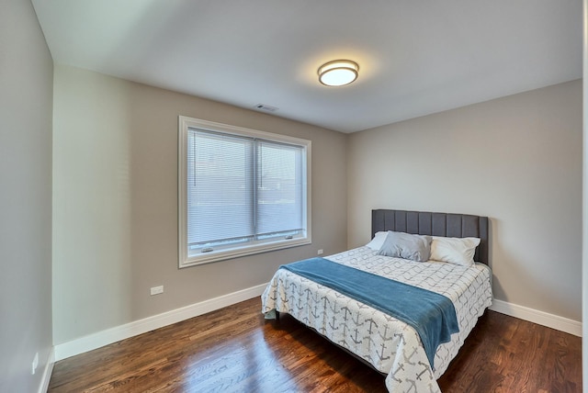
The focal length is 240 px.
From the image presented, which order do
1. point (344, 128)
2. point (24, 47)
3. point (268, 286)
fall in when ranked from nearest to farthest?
point (24, 47) → point (268, 286) → point (344, 128)

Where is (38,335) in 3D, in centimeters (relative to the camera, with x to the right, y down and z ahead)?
(-174, 95, 162)

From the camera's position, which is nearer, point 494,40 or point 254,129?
point 494,40

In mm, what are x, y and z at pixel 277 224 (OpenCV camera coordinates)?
(-259, 426, 3623)

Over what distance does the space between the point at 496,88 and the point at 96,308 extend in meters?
4.62

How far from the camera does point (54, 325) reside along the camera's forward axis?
2045mm

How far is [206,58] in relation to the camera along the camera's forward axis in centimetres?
201

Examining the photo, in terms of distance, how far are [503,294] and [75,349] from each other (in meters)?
4.48

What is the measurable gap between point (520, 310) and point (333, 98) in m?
3.23

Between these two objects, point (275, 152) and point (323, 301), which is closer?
point (323, 301)

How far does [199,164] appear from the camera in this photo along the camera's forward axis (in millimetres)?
2861

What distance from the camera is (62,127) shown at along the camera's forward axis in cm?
207

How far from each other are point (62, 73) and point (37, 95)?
64 centimetres

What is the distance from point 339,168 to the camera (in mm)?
4391

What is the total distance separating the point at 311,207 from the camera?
395 centimetres

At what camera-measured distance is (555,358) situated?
2.03m

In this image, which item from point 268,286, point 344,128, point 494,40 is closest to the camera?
point 494,40

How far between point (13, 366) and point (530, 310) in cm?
429

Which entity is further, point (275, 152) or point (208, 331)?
point (275, 152)

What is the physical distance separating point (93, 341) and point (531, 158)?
4815mm

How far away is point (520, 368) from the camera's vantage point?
192 centimetres

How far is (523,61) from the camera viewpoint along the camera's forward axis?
6.74ft

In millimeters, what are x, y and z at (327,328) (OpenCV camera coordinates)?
(290, 1139, 2057)
